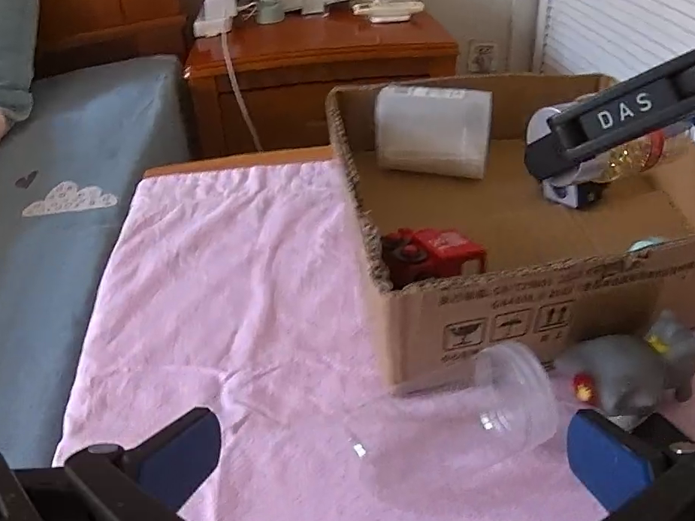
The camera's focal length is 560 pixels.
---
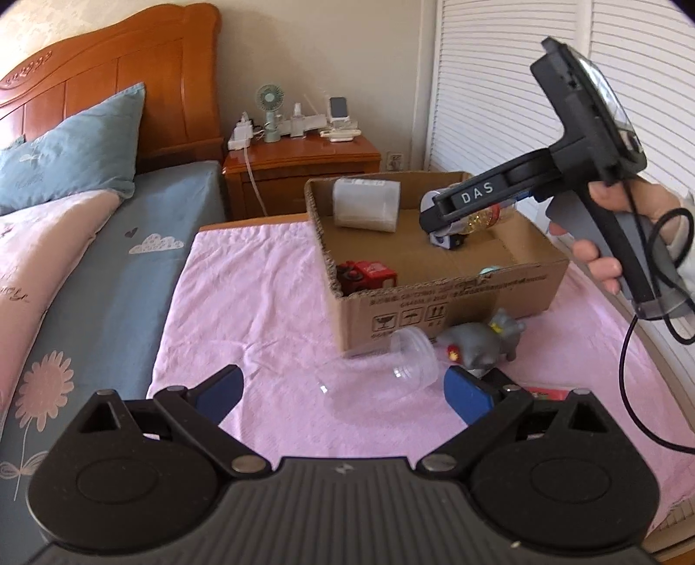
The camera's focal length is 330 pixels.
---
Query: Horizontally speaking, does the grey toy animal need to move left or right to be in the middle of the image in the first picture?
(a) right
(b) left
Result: b
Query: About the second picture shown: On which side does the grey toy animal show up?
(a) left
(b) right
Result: b
